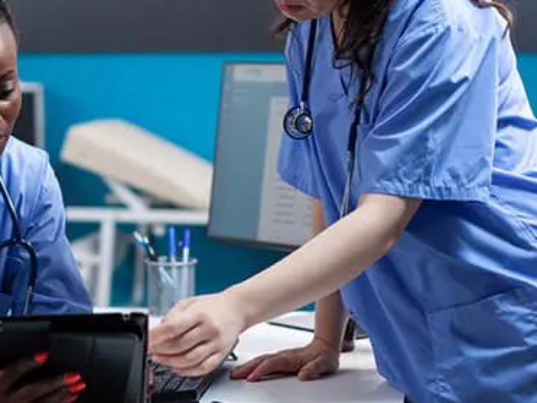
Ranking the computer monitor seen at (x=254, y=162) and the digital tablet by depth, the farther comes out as the computer monitor.
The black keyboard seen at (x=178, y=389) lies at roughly 2.30 meters from the camera.
